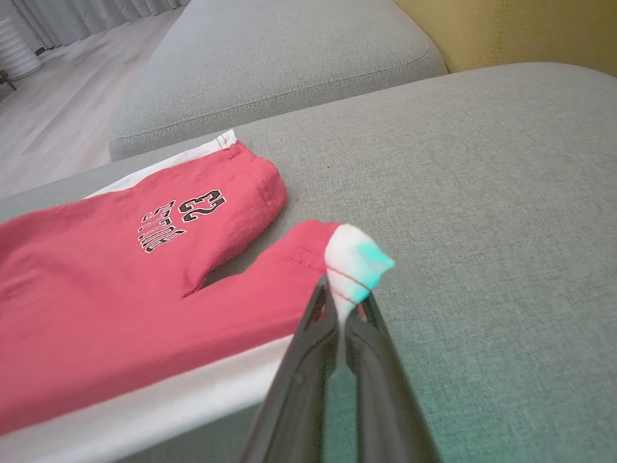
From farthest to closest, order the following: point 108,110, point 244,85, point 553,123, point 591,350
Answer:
point 108,110 > point 244,85 > point 553,123 > point 591,350

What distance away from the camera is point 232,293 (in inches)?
5.90

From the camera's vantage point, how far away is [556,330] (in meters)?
0.130

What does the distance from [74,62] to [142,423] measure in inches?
125.67

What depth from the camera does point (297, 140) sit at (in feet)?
0.956

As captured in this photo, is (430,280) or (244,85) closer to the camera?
(430,280)

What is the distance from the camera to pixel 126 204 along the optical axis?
0.840 ft

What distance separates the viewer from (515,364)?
125 mm

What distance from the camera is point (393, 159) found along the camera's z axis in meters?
0.237

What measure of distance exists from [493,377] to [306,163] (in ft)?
0.638

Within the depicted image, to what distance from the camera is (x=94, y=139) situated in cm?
141.5

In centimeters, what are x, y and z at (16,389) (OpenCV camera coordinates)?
(-13.3, 7.1, 14.5)

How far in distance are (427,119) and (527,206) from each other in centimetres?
12.3

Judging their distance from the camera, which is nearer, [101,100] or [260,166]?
[260,166]

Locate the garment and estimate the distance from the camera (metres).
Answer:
(87, 256), 0.216 metres

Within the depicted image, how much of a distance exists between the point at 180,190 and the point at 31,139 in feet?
6.178

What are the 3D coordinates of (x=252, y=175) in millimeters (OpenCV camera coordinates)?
(-38, -38, 227)

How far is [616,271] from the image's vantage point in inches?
5.56
